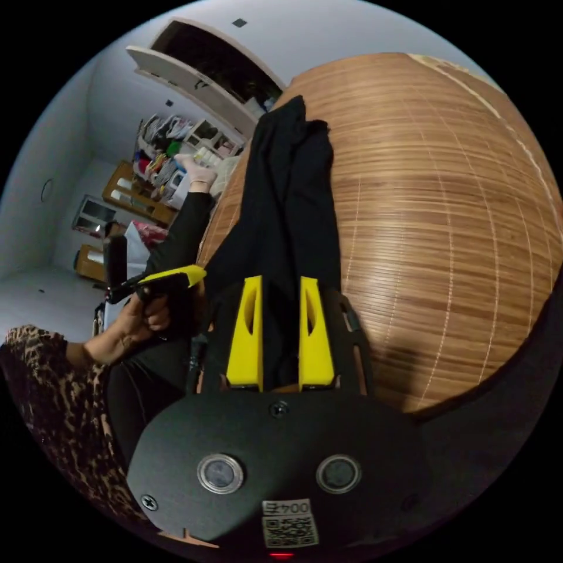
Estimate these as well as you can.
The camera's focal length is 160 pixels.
### how far away is the spot at (181,177) from the spot at (176,193)
Give it in cm. Roughly is fine. Leave out the unit.
25

### how far away is the spot at (349,151) from the spot at (315,204)
Give it in cm. Roughly is fine. Leave out the unit.
13

### how far away is the spot at (196,186) from the spot at (203,229)
Give it in cm. Roughly is fine. Leave out the unit.
26

